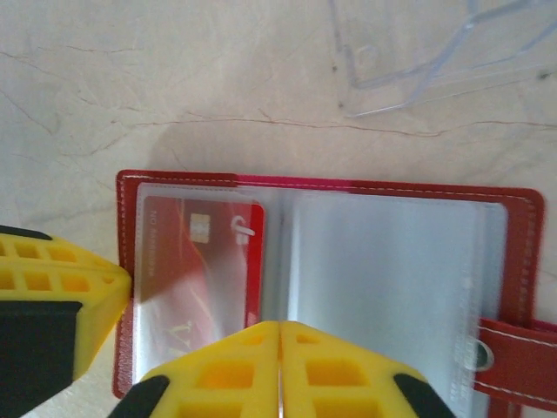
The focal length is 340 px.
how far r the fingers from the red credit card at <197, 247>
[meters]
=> about 0.054 meters
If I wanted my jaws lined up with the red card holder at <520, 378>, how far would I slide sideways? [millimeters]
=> 74 millimeters to the right
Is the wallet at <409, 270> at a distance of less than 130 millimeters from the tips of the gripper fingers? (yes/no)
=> yes
